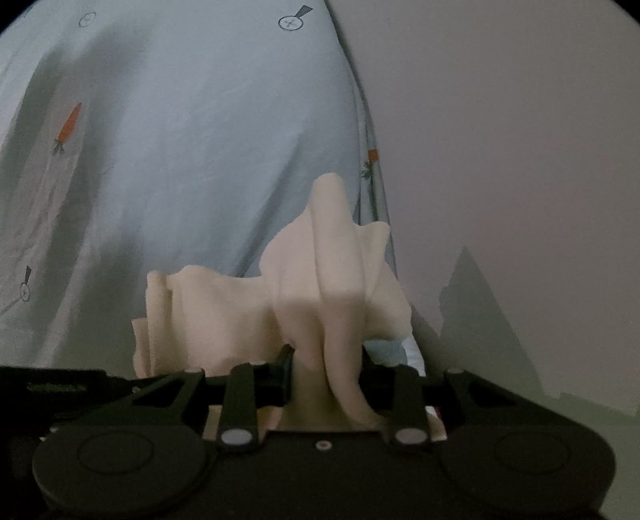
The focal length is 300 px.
### Tell me the distance from the camera to the surface at (418, 79). [m]
about 0.192 m

### From the camera, how far is the surface at (209, 339)? [m]
about 0.146 m

### Now find how far the surface at (556, 289) is from the surface at (224, 87). [m]
about 0.339 m

